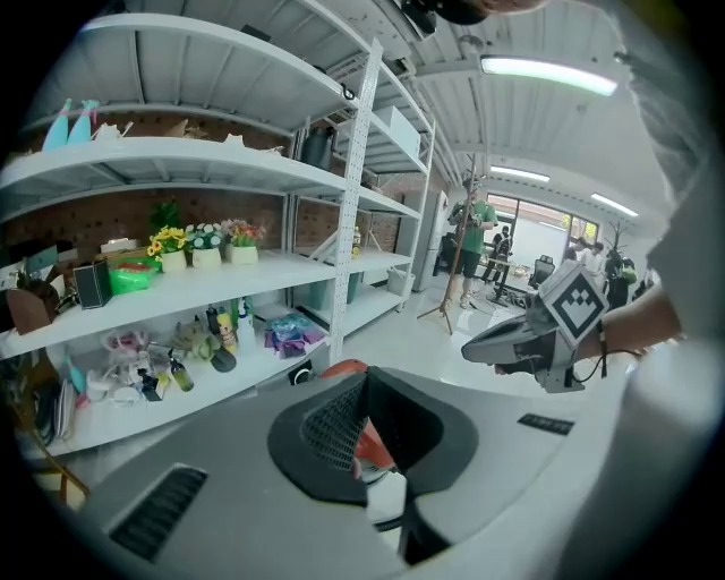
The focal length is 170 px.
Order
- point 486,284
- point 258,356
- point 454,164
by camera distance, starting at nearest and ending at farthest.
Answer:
point 258,356
point 454,164
point 486,284

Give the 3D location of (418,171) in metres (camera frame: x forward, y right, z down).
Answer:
(1.346, 0.492, -1.079)

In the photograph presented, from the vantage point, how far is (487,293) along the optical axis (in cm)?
304.4

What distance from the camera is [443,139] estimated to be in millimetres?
2004

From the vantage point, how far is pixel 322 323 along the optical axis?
1.194 meters

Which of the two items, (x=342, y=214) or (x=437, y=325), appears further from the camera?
(x=437, y=325)

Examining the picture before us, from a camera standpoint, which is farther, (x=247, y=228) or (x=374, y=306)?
(x=374, y=306)

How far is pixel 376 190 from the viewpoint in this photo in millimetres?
986

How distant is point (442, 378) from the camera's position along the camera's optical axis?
1.008 m

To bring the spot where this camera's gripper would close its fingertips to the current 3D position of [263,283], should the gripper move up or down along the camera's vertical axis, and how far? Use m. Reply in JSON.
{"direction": "up", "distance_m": 0.074}

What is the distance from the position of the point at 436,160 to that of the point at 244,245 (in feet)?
12.336

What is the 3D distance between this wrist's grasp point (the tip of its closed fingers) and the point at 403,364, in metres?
1.135

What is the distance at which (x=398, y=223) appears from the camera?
2.469m

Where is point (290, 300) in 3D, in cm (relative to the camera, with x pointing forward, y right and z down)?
(130.2, -59.1, 9.0)

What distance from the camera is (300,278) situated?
2.276 ft

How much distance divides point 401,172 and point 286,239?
1.255 m

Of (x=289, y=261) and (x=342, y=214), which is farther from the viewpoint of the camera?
(x=289, y=261)

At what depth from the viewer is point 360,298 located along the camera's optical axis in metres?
1.598

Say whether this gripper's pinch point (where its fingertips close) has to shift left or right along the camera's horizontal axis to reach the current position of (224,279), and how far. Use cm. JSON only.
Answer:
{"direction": "left", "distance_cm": 49.6}

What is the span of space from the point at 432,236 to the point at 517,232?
3.712 meters

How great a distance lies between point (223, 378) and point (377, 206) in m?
1.472

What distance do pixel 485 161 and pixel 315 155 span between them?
4.154 meters

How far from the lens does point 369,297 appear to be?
5.468 feet

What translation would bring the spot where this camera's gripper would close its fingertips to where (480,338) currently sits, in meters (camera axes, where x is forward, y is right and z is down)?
(0.122, 0.173, 0.023)

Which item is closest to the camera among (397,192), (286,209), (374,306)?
(286,209)

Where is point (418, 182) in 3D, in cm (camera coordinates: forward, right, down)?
(261.6, 93.2, -184.9)

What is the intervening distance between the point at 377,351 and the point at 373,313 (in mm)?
321
